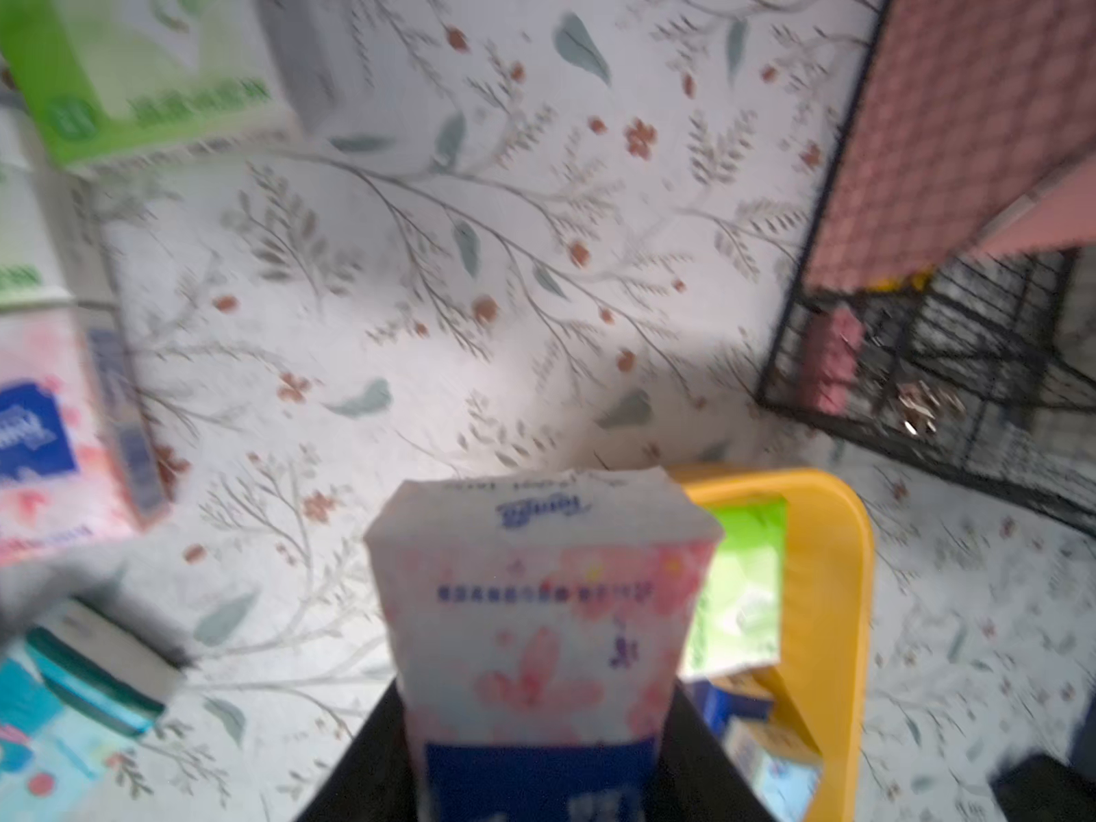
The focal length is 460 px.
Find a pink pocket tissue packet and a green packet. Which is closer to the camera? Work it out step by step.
Pink pocket tissue packet: at (14, 389), depth: about 14.3 cm
Green packet: at (740, 606), depth: about 19.8 cm
Depths: 14.3 < 19.8
Closer: pink pocket tissue packet
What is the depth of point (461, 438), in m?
0.22
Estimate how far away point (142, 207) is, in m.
0.17
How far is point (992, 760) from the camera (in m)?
0.39
